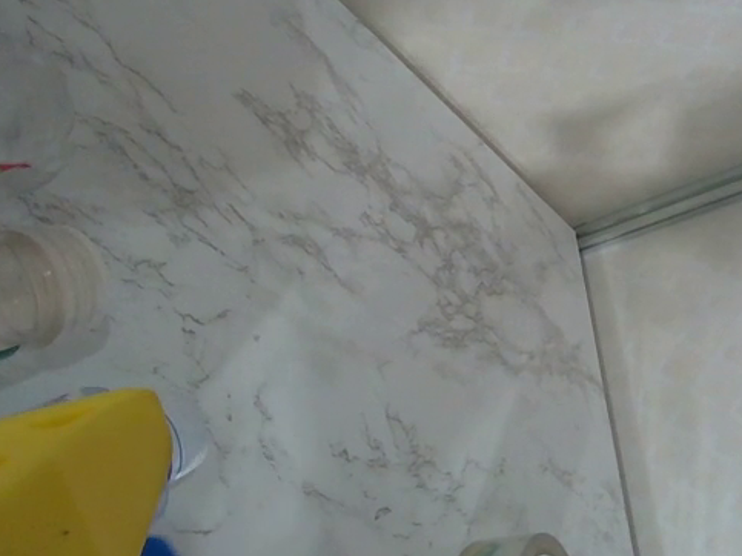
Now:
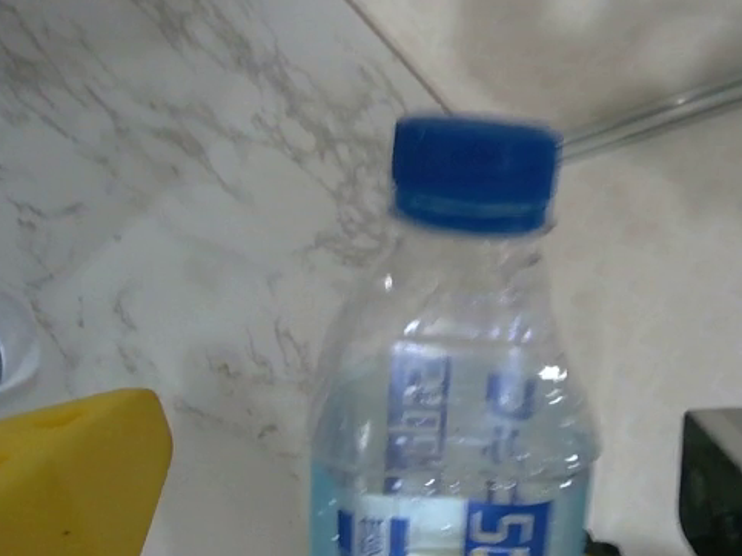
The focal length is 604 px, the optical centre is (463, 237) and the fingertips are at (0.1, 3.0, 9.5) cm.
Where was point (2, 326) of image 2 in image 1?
[183, 428]
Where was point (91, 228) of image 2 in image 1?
[235, 330]
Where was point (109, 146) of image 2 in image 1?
[249, 256]
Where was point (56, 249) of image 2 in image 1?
[210, 352]
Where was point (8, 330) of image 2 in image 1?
[184, 427]
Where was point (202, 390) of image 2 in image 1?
[326, 475]
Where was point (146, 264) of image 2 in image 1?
[279, 360]
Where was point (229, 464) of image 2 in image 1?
[350, 546]
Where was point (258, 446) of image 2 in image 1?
[375, 528]
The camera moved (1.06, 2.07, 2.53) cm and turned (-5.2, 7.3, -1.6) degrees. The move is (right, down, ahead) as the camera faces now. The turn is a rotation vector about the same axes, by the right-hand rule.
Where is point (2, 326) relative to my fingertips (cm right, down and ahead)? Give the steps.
In image 1: (183, 428)
Lens distortion: small
With the camera's turn undone = (183, 428) rotated by (5.2, -7.3, 1.6) degrees = (87, 371)
Shift in x = 87 - 2 = 85 px
Pixels from centre = 87 - 463 = -376 px
Depth = (focal length * move right - pixels from centre * move ahead) / shift = (604 * 1.06 - (-376) * 2.53) / 85 = (640.24 - (-951.28)) / 85 = 1591.52 / 85 = 18.7 cm
Right of the camera: about -14.5 cm
Down from the camera: about 2.8 cm
Offset = (right, down, depth) - fingertips = (-14.5, 2.8, 18.7) - (0.1, 3.0, 9.5) = (-14.6, -0.2, 9.2) cm
Between the fingers? no
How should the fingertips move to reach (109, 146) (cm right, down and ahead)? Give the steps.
In image 1: (249, 256)
Lens distortion: small
With the camera's turn undone = (249, 256) rotated by (5.2, -7.3, 1.6) degrees = (158, 193)
Shift in x = 158 - 109 = 49 px
Pixels from centre = 158 - 463 = -305 px
Depth = (focal length * move right - pixels from centre * move ahead) / shift = (604 * 1.06 - (-305) * 2.53) / 49 = (640.24 - (-771.65)) / 49 = 1411.89 / 49 = 28.8 cm
Right of the camera: about -17.1 cm
Down from the camera: about -4.4 cm
Offset = (right, down, depth) - fingertips = (-17.1, -4.4, 28.8) - (0.1, 3.0, 9.5) = (-17.2, -7.4, 19.3) cm
Between the fingers? no
